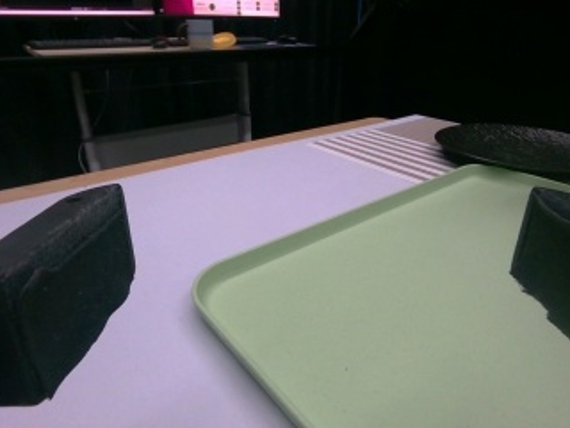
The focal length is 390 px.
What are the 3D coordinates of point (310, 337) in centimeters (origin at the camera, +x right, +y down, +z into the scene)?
(1.5, 7.0, 21.9)

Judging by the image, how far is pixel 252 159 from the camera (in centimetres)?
51.7

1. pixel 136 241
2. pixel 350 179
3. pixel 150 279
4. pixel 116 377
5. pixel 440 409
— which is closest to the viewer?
pixel 440 409

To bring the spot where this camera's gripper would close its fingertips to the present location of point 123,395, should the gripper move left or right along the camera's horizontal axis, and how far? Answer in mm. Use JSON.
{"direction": "left", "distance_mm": 86}

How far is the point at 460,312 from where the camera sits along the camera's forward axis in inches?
9.28

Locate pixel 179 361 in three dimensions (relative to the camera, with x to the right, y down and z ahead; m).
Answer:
(-0.056, 0.079, 0.208)

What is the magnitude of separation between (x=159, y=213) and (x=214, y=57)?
1098 millimetres

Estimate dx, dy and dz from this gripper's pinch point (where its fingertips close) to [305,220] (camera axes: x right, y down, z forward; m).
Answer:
(0.011, 0.010, 0.247)

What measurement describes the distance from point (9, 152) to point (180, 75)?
0.744 meters

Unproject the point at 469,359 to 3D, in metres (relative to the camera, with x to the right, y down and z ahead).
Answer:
(0.098, 0.077, 0.202)

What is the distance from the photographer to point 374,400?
7.17 inches

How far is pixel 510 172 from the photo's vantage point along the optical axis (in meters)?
0.425

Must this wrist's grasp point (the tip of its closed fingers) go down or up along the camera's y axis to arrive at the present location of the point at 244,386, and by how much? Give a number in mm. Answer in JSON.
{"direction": "down", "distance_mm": 90}

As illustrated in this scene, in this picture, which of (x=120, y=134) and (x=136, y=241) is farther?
(x=120, y=134)

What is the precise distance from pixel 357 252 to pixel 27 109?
163.3cm

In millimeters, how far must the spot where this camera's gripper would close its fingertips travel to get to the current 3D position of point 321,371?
125

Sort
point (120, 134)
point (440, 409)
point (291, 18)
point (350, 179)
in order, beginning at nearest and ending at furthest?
point (440, 409) → point (350, 179) → point (120, 134) → point (291, 18)

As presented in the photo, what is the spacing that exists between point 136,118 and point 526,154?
5.296 feet

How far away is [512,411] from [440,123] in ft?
1.997

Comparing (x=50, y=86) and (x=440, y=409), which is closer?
(x=440, y=409)

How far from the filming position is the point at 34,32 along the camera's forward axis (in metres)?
1.459

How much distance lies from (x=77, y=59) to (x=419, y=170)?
1100mm

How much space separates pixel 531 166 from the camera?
1.442 feet

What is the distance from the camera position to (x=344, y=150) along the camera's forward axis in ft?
1.791

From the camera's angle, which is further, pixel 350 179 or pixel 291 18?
pixel 291 18

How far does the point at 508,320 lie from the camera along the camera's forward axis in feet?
0.749

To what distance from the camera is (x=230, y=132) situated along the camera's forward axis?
1775 millimetres
